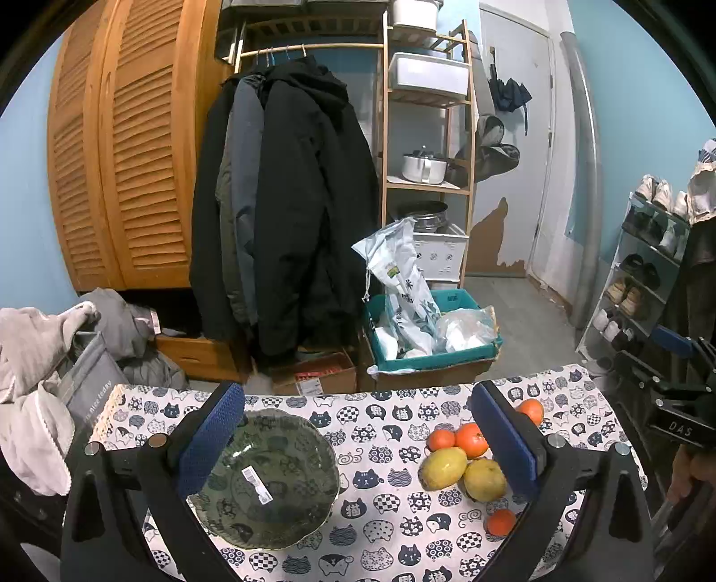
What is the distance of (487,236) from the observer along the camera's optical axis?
1679 millimetres

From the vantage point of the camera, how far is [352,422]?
0.448 m

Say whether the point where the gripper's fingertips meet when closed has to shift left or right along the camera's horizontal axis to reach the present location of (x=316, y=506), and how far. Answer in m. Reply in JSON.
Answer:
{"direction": "left", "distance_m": 0.060}

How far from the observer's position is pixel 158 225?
2.025ft

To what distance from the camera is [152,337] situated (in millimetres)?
801

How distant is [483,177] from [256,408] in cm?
99.1

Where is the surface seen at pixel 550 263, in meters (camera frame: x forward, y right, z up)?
(1.596, 1.386, 0.275)

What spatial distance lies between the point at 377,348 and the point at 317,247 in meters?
0.295

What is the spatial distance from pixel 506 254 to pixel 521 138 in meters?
0.848

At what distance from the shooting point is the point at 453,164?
2.791 ft

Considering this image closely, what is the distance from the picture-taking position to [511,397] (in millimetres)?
488

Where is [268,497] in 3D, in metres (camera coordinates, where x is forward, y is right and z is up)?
(0.335, -0.137, -0.306)

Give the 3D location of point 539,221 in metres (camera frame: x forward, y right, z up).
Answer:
(1.611, 1.334, 0.582)

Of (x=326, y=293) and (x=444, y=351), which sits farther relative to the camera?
(x=326, y=293)

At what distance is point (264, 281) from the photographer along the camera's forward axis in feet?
1.942

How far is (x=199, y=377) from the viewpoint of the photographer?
91.9 cm

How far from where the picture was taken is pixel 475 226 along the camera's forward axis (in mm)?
1644

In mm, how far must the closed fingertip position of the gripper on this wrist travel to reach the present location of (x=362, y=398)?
383

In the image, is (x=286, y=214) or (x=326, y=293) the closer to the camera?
(x=286, y=214)

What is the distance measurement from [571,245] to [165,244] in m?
2.141

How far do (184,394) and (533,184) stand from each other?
211.8cm

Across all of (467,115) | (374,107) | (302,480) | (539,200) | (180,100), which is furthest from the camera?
(539,200)

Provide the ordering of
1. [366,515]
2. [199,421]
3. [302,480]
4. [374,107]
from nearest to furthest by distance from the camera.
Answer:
1. [199,421]
2. [366,515]
3. [302,480]
4. [374,107]

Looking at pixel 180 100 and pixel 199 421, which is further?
pixel 180 100

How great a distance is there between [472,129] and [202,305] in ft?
3.169

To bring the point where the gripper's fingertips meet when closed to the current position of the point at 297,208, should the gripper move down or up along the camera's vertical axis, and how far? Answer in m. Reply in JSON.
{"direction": "up", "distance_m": 0.240}

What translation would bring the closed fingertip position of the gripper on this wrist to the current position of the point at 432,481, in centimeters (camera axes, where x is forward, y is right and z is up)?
(19.6, 11.0, -22.6)
